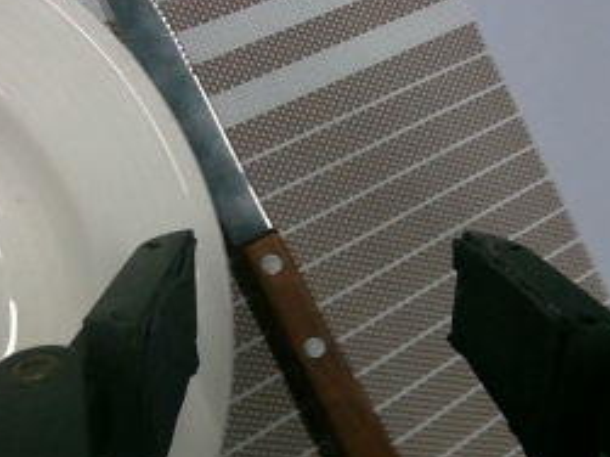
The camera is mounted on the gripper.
Prompt: Check whether the wooden-handled knife located at (302, 339) lies at a greater depth than pixel (161, 110).
Response: Yes

Prompt: Check whether pixel (178, 261) lies at a greater depth than pixel (339, 268).
Response: No

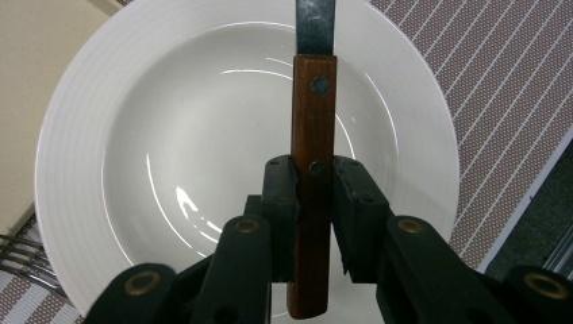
Prompt: Check whether pixel (245, 49) lies at a greater depth than pixel (316, 164).
Response: Yes

Prompt: Check whether pixel (62, 153) lies at a greater depth than the wooden-handled steel knife located at (312, 168).
Response: Yes

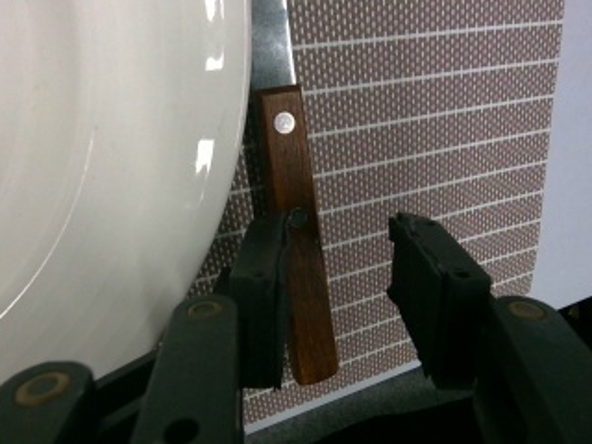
Prompt: Check whether the plate located at (52, 167) lies at a greater depth than the knife located at (296, 232).
Response: No

Prompt: Check whether pixel (245, 54) lies at a greater depth than the striped mat located at (433, 121).
Response: No

